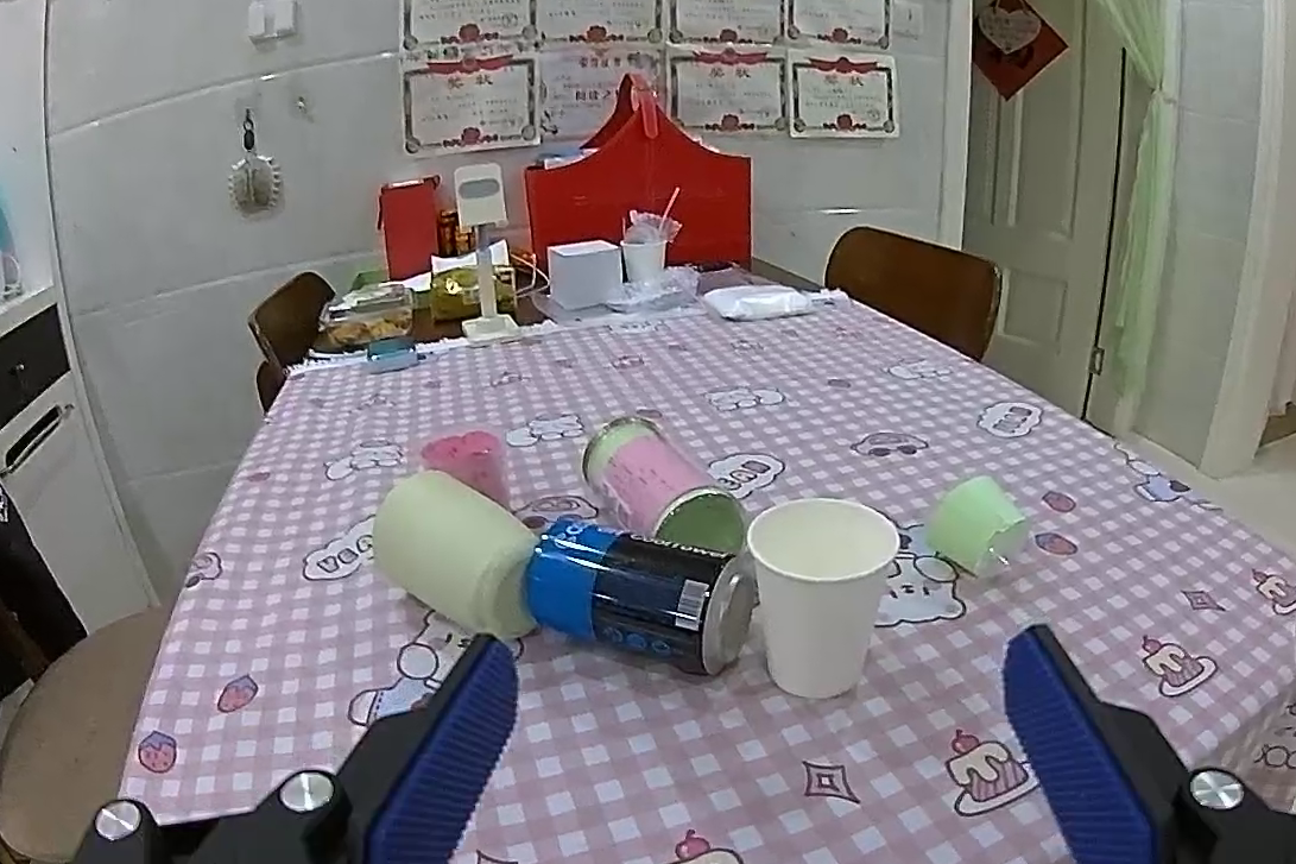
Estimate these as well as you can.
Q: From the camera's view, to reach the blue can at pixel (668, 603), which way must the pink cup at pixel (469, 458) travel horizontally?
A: right
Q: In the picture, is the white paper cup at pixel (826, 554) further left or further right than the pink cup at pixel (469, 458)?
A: right
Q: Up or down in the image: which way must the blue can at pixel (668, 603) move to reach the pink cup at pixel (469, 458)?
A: up
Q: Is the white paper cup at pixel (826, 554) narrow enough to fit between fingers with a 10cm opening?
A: yes
